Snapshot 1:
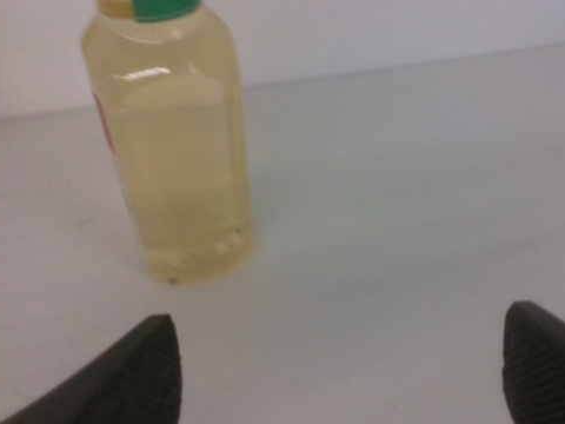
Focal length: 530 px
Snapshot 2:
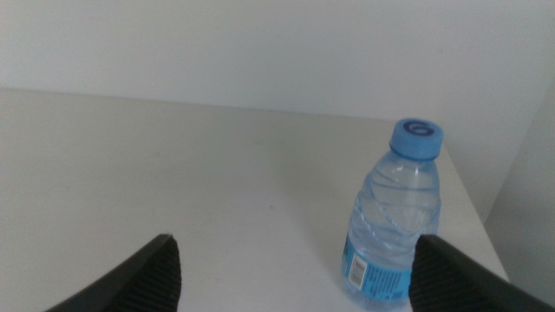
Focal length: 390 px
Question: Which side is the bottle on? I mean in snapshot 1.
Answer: left

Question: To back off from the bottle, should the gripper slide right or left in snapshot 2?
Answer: left

